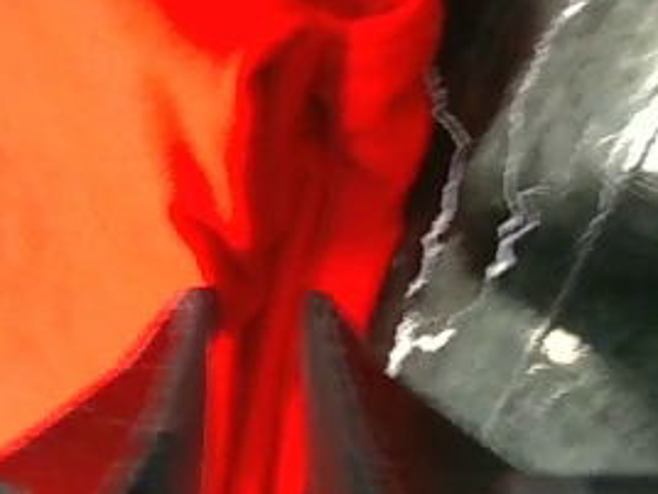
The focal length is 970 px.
Given the point at (23,50) and the point at (219,74), return the one farther from the camera.
Answer: The point at (23,50).
Estimate the camera's range to the point at (558,43). Give it in cm.
Answer: 14 cm.
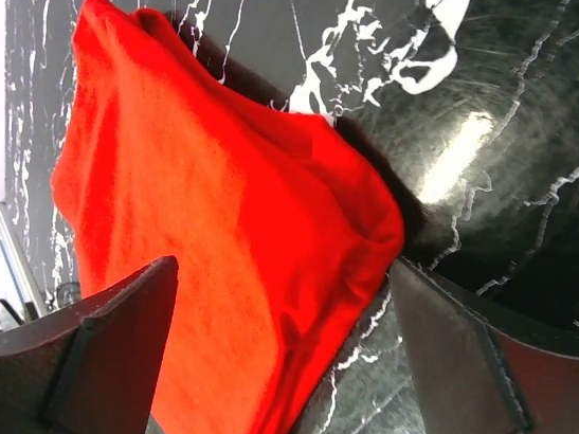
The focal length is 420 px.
Given the point at (440,385) and the point at (350,427), return the one farther from the camera.
Answer: The point at (350,427).
Estimate the camera's range to the point at (121,432). Give it in cm.
Answer: 10 cm.
